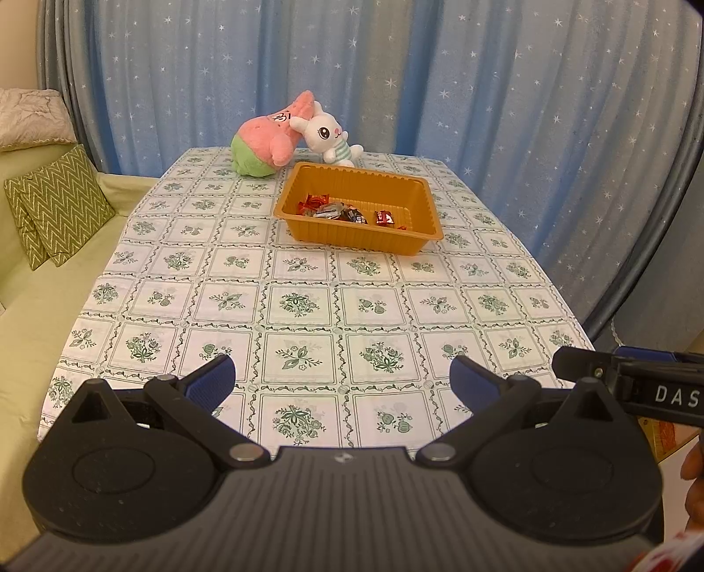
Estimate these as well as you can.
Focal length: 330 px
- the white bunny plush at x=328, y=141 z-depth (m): 0.711
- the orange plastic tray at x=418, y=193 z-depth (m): 0.636
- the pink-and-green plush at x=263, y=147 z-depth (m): 0.657
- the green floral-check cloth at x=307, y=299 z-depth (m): 0.453
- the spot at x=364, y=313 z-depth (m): 0.446
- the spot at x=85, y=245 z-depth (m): 0.977
